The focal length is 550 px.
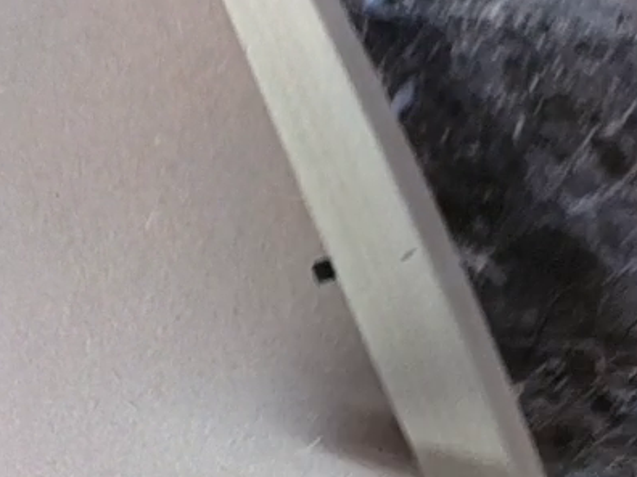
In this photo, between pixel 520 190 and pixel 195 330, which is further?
pixel 195 330

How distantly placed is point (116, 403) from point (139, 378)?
0.050 ft

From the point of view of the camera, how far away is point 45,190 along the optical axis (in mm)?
169

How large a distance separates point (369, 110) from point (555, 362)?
0.069 meters

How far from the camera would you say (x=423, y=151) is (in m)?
0.124

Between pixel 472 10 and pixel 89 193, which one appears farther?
pixel 89 193

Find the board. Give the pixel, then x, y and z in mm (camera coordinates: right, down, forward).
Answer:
(71, 259), at (-79, 6, 165)

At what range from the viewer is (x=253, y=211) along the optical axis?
0.136m

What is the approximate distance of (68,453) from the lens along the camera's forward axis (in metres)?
0.173

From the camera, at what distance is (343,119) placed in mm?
115

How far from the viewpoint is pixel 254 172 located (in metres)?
0.136

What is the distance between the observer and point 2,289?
183 millimetres

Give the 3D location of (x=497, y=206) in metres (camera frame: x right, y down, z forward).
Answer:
(0.039, -0.007, 0.117)

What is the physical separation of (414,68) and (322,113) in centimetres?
2.6

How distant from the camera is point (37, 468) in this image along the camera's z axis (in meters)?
0.183

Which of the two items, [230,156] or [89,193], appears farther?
[89,193]

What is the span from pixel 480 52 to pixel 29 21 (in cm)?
15.8

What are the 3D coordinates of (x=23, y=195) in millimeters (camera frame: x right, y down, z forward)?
(-104, -16, 175)
